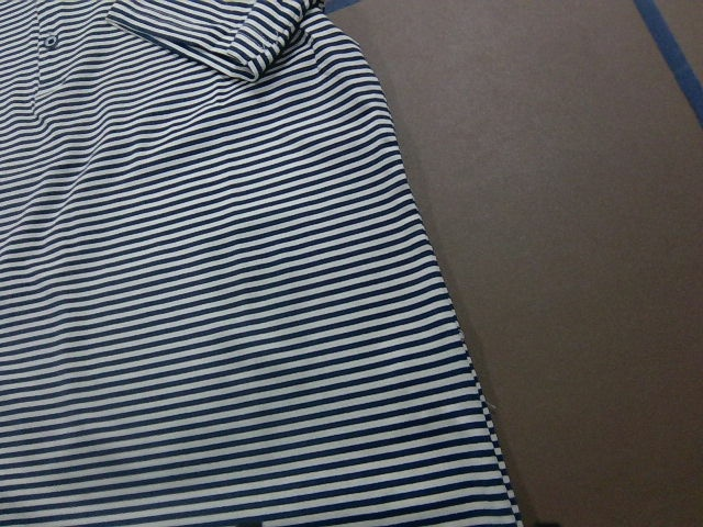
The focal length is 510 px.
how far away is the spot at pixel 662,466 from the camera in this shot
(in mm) 228mm
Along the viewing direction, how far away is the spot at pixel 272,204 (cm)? 30.7cm
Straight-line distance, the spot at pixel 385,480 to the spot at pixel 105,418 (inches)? 6.4in
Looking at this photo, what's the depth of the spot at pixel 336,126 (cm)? 31.3cm
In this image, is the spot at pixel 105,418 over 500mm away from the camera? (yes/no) No
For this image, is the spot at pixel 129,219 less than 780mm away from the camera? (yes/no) Yes
